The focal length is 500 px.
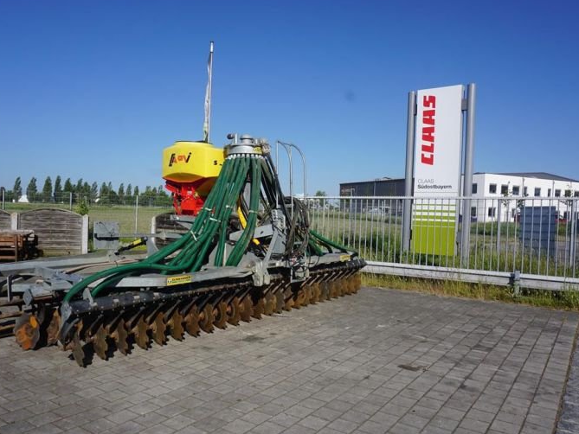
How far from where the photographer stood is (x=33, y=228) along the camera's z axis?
44.0ft

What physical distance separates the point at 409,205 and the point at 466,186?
1.25 meters

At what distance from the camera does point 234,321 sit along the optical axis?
253 inches

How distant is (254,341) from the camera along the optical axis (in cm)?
583

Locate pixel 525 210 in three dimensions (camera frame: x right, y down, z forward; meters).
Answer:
(4.26, -0.12, 8.95)

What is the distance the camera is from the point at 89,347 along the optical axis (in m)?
5.06

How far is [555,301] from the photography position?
822 centimetres

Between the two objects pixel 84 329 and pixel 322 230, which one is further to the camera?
pixel 322 230

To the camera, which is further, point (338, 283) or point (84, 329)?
point (338, 283)

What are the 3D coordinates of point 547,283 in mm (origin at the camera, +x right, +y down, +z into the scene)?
(4374, 1123, 8414)

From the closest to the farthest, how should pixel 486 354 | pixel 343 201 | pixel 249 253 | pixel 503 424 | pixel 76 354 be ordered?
pixel 503 424 < pixel 76 354 < pixel 486 354 < pixel 249 253 < pixel 343 201

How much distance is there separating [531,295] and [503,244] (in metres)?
1.03

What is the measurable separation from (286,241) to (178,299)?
85.4 inches

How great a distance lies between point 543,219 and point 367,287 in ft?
11.2

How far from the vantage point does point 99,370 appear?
4742 mm

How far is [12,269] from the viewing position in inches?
218

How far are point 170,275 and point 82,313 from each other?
3.92ft

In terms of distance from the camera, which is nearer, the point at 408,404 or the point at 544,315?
the point at 408,404

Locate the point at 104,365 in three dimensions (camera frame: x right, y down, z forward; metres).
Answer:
(-1.82, 1.46, 4.88)

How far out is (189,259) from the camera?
19.6ft

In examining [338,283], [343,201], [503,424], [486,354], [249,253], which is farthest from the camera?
[343,201]

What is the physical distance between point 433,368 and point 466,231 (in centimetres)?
515

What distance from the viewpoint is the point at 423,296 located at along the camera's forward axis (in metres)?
9.01
